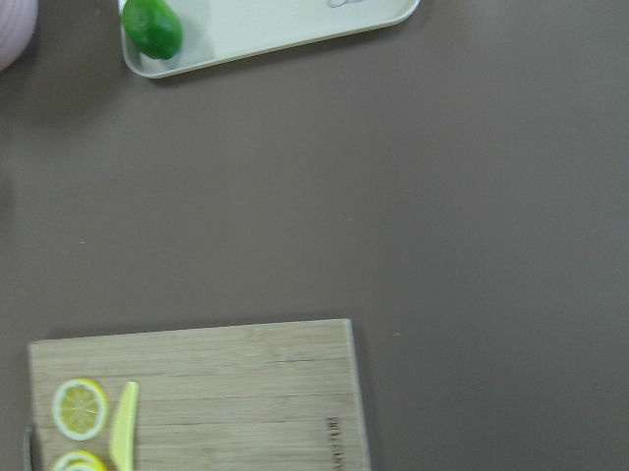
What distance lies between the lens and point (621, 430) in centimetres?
36.4

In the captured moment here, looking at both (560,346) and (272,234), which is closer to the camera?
(560,346)

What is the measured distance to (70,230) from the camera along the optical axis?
48.4cm

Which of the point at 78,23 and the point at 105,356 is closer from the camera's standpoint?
the point at 105,356

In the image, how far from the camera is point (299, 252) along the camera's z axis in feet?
1.415

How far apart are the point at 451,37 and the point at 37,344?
503 millimetres

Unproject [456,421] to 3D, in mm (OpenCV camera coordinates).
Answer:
(121, 157, 390)

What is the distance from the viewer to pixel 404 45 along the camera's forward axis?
1.409ft

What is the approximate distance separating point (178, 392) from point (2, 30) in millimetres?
387

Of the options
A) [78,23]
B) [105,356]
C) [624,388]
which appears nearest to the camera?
[624,388]

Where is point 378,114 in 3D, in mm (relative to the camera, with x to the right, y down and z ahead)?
(60, -116, 428)

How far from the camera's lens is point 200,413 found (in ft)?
1.384

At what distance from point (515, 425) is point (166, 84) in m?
0.461

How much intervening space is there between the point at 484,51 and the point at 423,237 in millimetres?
179

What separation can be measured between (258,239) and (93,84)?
0.256 m

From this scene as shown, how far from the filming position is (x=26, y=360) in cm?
47.9

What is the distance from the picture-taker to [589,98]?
1.287 ft

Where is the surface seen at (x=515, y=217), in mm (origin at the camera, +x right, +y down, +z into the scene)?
(173, -18, 396)

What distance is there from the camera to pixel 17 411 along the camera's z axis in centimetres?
47.6

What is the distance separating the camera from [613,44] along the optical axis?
0.392m

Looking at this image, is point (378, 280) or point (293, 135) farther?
point (293, 135)

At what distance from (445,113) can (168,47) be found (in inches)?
10.78

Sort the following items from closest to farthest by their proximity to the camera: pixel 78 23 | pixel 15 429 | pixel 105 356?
pixel 105 356 < pixel 15 429 < pixel 78 23
